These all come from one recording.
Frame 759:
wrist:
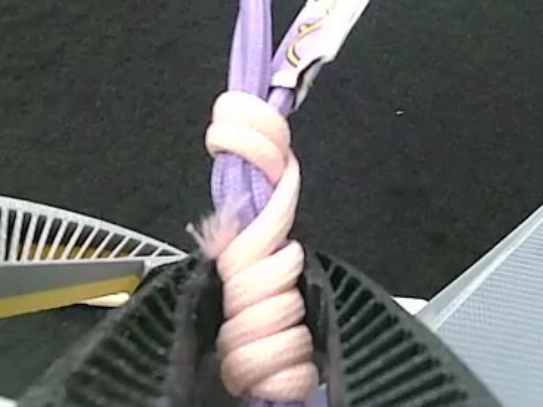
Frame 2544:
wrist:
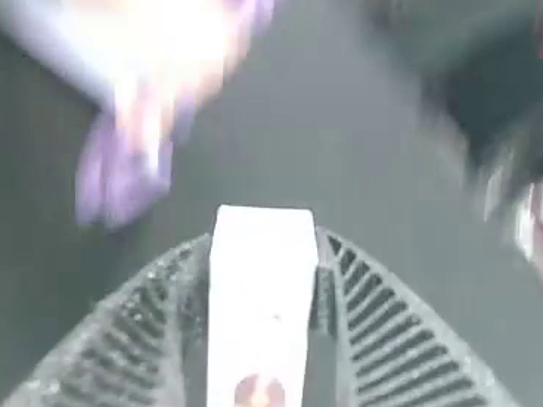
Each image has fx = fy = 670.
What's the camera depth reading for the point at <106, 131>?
314 millimetres, roughly.

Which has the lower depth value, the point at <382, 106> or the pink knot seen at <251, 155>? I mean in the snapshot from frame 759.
Closer: the pink knot seen at <251, 155>

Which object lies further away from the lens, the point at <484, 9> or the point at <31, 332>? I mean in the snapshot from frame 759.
The point at <484, 9>, it's more distant.

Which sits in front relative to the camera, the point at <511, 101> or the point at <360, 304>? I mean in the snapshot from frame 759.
Pretty sure it's the point at <360, 304>.

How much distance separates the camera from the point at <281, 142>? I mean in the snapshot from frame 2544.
Maybe 375 millimetres.

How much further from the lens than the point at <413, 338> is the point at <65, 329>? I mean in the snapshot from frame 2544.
By about 160 millimetres.

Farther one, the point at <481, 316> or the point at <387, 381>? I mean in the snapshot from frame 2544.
The point at <481, 316> is further.

